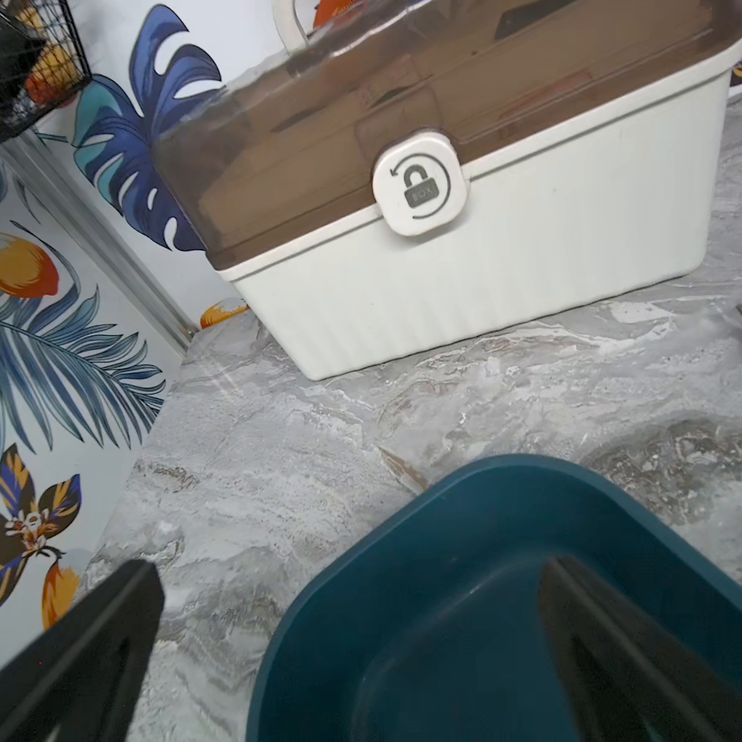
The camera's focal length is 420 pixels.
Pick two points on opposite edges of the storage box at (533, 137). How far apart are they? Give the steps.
Actual size: about 30.3 cm
Edges: (199, 233), (727, 82)
Apparent size = sqrt((727 - 199)^2 + (233 - 82)^2) = 549 px
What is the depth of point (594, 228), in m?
0.253
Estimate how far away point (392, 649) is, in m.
0.205
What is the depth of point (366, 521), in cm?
26.6
